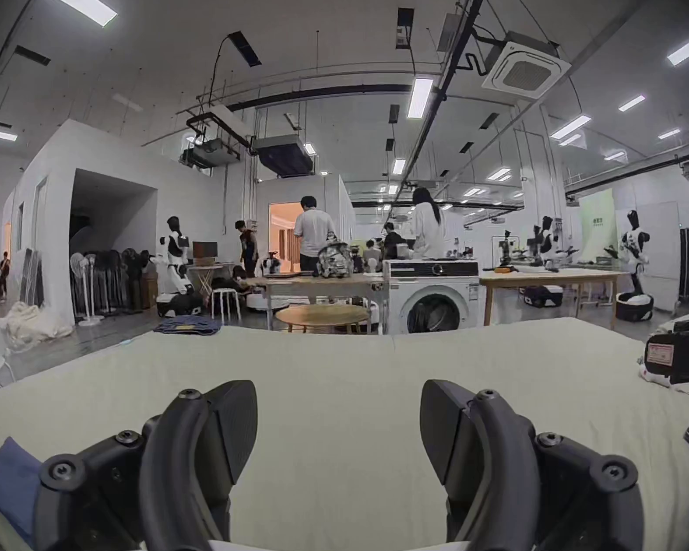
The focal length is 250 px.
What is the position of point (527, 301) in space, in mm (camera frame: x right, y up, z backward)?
(3334, -490, -3749)

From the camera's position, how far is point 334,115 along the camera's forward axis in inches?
255.98

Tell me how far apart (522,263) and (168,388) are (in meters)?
2.46

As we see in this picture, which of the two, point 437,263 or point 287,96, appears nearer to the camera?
point 437,263

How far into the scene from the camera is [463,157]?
8123 mm

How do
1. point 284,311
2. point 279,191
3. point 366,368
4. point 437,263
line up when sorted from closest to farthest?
point 366,368 → point 437,263 → point 284,311 → point 279,191

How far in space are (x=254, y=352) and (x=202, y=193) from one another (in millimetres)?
5937

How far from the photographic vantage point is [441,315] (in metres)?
1.61

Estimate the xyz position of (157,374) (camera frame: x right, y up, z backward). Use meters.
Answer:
(-0.503, -0.274, -0.517)

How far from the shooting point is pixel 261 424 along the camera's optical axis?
1.351 feet

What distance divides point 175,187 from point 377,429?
582.1cm

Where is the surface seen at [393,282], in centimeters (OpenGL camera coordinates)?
(30.0, -4.0, -149.7)

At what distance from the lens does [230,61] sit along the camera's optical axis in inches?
141.87

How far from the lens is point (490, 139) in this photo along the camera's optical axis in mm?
7072

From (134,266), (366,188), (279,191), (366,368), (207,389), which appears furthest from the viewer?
(366,188)

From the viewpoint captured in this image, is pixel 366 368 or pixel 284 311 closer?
pixel 366 368

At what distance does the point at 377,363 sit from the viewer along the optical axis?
722 mm

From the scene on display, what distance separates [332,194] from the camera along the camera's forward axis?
21.098 feet

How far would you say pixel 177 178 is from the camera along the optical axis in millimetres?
4387

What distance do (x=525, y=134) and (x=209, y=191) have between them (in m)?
8.69

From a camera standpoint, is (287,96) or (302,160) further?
(302,160)

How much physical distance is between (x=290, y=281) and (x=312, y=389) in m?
1.14

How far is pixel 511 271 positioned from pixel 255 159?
667.7cm
